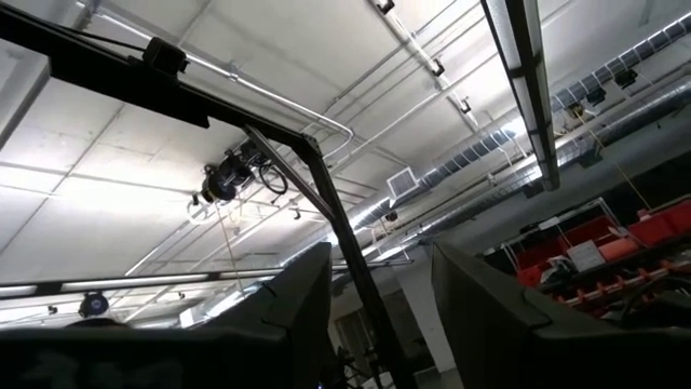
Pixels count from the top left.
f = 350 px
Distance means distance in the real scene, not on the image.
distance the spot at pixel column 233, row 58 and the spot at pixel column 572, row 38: About 10.1 feet apart.
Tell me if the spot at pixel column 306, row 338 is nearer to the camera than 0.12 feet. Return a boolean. false
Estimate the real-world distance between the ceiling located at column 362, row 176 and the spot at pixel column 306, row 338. My estimate is 14.0 feet.
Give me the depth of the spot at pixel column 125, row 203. Estimated at 9.6 feet.
